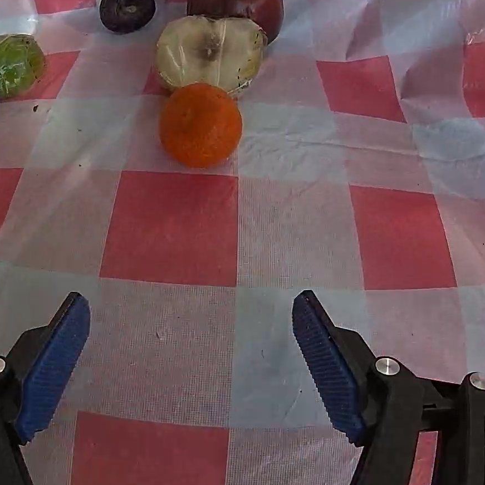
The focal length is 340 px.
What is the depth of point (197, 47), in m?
0.176
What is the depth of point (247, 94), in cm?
19.6
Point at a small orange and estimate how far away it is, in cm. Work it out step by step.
Position in the image: (201, 121)
Opposite edges: (163, 107), (237, 144)
Span in the image = √((237 - 163)² + (144 - 107)²) = 83 px
Physical span ≈ 3.8 cm
Depth = focal length · physical span / span in the image = 340 · 3.8 / 83 = 15.6 cm
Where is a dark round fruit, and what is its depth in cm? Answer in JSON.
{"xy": [127, 8], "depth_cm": 21.8}
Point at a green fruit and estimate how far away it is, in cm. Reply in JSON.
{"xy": [6, 65], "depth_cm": 18.8}
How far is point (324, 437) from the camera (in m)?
0.102
